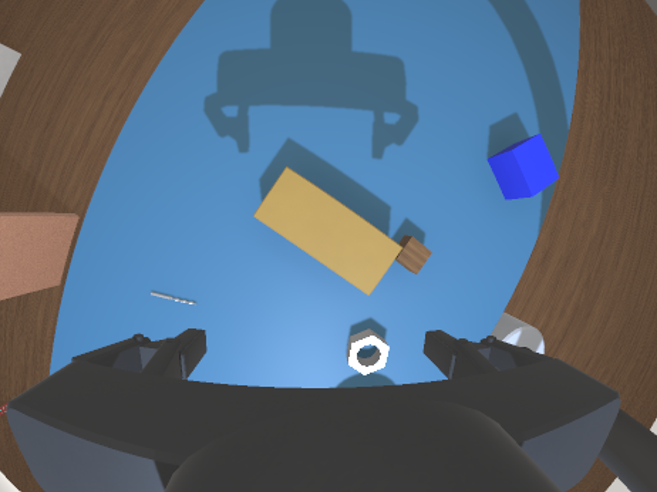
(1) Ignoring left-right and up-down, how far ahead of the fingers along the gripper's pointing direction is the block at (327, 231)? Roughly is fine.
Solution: 116 mm
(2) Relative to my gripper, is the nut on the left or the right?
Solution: Right
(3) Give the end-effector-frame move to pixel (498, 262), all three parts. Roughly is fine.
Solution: Right by 216 mm / up by 18 mm / forward by 158 mm
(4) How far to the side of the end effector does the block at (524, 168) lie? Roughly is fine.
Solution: Right by 211 mm
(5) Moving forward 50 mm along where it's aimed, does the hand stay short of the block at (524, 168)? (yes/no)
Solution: Yes
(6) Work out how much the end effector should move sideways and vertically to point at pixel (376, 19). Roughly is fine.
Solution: Right by 84 mm / up by 299 mm
